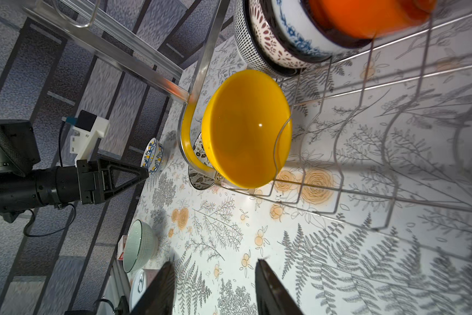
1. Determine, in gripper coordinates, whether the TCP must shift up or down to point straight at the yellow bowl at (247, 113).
Up
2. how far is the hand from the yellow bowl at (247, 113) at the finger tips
Approx. 15.3 cm
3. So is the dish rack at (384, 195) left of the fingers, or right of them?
Right
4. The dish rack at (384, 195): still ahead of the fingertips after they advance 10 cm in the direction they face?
Nope
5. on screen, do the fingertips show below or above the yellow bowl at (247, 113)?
Below
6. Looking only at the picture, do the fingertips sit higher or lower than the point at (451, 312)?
Higher
